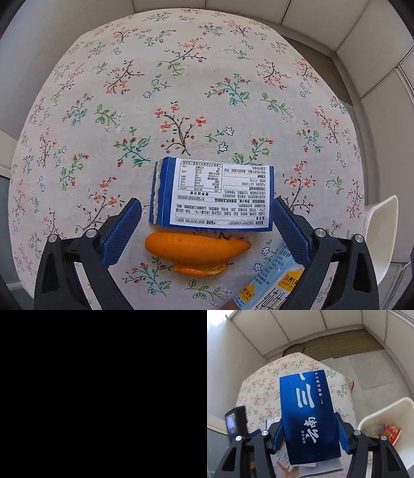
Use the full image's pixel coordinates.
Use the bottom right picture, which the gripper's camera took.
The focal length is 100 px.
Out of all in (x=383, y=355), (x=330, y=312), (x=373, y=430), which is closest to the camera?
(x=373, y=430)

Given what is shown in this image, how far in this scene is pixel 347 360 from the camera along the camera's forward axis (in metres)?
0.639

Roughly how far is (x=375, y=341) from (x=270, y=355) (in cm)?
116.6

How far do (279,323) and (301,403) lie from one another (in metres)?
0.918

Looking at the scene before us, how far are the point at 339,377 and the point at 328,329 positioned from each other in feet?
2.464

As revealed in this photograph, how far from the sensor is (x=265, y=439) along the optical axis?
69mm

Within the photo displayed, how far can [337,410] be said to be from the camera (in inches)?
10.04

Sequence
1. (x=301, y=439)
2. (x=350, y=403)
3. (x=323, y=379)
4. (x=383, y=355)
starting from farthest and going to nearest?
(x=383, y=355) > (x=350, y=403) > (x=323, y=379) > (x=301, y=439)

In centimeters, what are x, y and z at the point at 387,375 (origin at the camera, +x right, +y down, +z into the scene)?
(51.6, -12.3, 47.8)

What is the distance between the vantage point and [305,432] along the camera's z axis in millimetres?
92

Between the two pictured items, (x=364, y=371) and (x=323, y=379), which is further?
(x=364, y=371)

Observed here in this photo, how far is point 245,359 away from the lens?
2.393 feet

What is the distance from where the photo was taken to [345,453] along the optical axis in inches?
7.65

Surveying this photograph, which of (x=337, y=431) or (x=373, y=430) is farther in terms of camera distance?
(x=373, y=430)

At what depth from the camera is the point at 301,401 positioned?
0.102m

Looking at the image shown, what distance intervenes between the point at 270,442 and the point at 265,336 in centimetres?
103.6

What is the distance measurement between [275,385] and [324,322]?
769 mm

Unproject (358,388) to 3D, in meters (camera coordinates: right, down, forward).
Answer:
(0.292, -0.033, 0.525)

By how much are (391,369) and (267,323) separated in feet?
3.634

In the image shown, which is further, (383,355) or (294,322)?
(294,322)

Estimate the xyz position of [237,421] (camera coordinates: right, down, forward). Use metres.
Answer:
(-0.140, 0.054, 0.138)

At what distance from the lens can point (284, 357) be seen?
0.448 m

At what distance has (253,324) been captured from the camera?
0.610 meters
